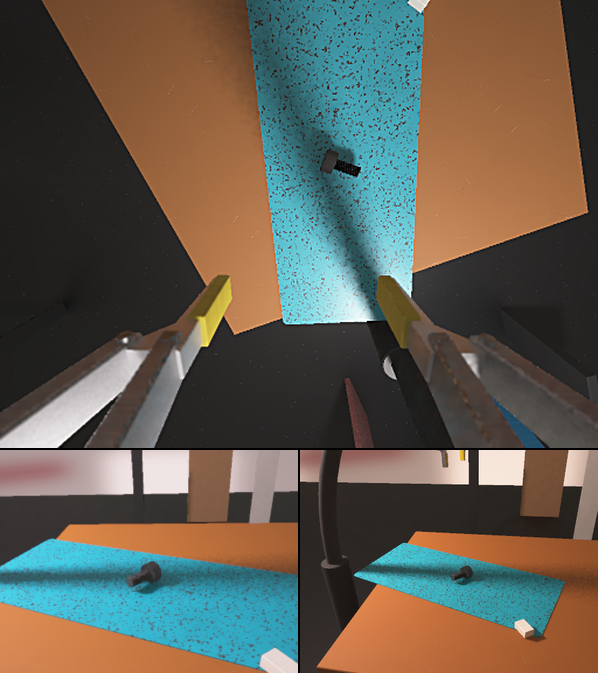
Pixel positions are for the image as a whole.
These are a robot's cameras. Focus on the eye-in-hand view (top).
Estimate the distance from the camera to the spot at <391, 175>. Answer: 0.435 metres
Estimate the distance from the camera to the bolt at pixel <337, 165>. Answer: 0.407 metres
Estimate the distance from the camera to the spot at <298, 106>. Answer: 0.411 metres
Estimate the distance from the camera to the spot at <553, 166>. Answer: 0.422 metres
Estimate the distance from the camera to the spot at <586, 75>. Answer: 1.193 metres
Estimate the distance from the camera to the spot at <34, 361>. Answer: 1.812 metres
Depth reading at the spot at <570, 317>? Answer: 1.547 metres
Checking: how far is the spot at <308, 340> from my camera right now? Answer: 1.668 metres
